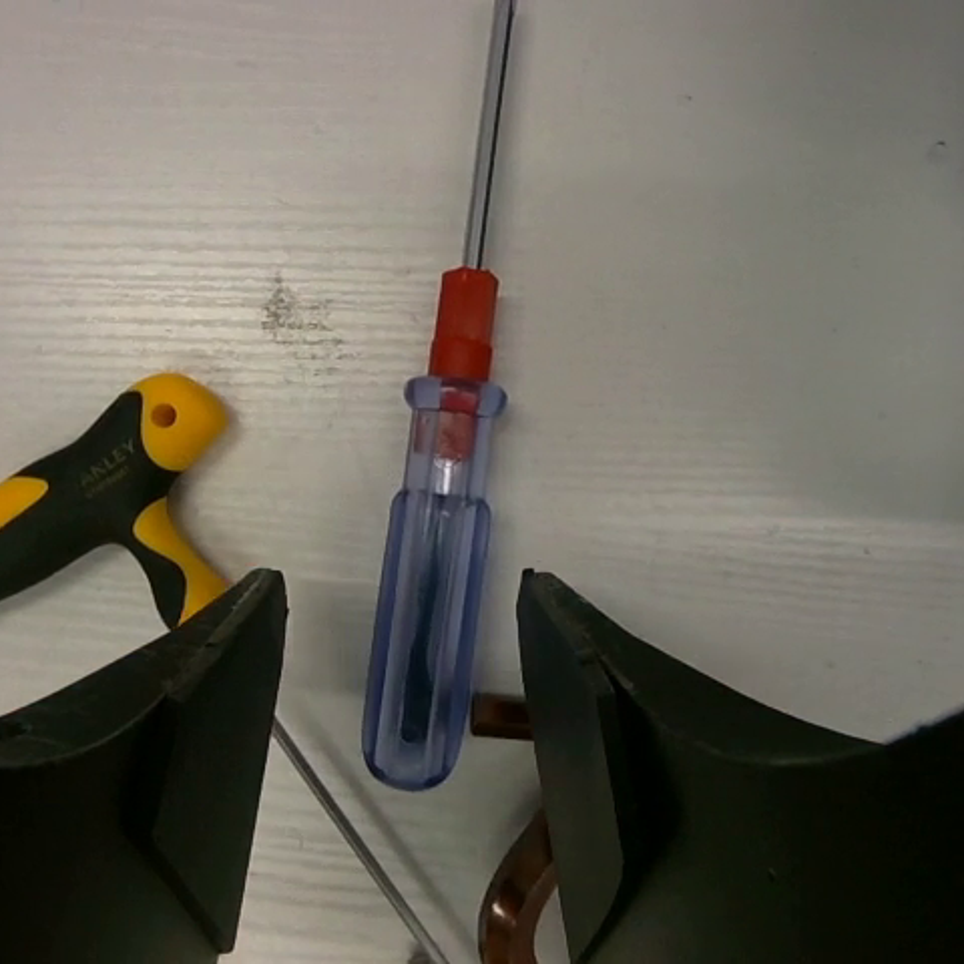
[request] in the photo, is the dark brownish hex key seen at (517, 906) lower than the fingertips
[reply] Yes
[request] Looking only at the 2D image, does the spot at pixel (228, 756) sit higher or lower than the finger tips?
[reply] Lower
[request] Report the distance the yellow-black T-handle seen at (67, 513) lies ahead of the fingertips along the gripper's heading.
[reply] 2.0 cm
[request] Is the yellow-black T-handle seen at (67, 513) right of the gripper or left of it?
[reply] Left
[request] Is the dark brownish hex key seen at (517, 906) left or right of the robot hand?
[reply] Right
